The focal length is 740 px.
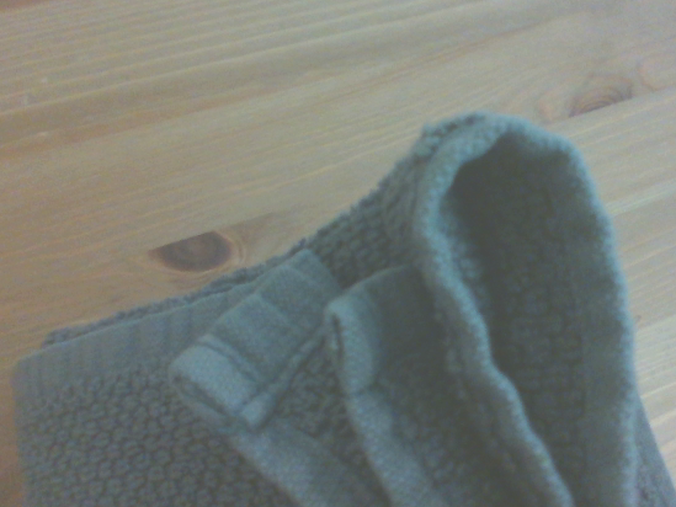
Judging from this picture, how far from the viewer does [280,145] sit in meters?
0.29

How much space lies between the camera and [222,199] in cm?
27.8

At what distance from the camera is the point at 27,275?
257 mm

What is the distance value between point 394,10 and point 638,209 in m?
0.13

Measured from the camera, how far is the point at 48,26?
286mm

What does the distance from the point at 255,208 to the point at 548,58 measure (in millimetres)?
148

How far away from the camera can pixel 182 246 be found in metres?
0.27

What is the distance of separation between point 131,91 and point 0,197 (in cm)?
6.1

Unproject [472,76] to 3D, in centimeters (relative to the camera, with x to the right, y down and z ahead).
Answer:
(5.7, -7.5, 31.6)

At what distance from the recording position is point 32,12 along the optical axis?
286mm

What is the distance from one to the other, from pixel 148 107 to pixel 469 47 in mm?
137

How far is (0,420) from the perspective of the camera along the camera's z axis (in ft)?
0.80

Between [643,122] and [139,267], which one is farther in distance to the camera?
[643,122]

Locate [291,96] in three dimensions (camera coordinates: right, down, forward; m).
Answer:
(-0.018, -0.062, 0.296)

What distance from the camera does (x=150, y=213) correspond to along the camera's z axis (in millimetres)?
271
